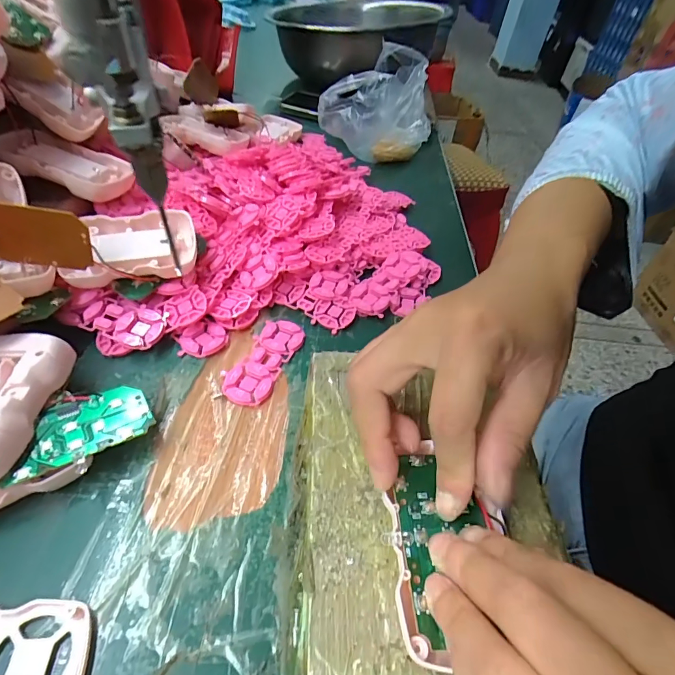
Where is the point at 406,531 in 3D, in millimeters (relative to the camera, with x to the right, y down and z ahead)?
(29, 82, 171)

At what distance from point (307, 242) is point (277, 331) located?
0.286ft

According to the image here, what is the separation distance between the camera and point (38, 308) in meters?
0.249

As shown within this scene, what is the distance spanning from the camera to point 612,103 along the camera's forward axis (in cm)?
28.6

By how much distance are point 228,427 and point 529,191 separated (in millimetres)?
251

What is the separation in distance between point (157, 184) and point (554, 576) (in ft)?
0.715

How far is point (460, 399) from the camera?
161mm

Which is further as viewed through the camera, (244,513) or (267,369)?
(267,369)

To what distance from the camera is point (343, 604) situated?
6.57 inches

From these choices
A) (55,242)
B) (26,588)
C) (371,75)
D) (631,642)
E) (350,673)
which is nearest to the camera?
(631,642)

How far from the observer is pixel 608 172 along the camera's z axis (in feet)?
0.825

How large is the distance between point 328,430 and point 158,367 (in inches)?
4.98

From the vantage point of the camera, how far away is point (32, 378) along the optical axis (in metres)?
0.212

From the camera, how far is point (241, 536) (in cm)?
20.1

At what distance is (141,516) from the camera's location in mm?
204

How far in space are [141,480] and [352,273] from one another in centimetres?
21.6

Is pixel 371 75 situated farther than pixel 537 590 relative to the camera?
Yes

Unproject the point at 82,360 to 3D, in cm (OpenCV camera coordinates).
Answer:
(-16.7, 1.5, 26.4)

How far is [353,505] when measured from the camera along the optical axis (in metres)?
0.194

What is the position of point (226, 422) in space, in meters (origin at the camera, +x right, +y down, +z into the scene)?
(-0.068, 0.052, 0.246)

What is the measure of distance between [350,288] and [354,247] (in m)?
0.044

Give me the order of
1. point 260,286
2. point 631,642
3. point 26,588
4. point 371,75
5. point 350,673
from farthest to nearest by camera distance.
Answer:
point 371,75
point 260,286
point 26,588
point 350,673
point 631,642
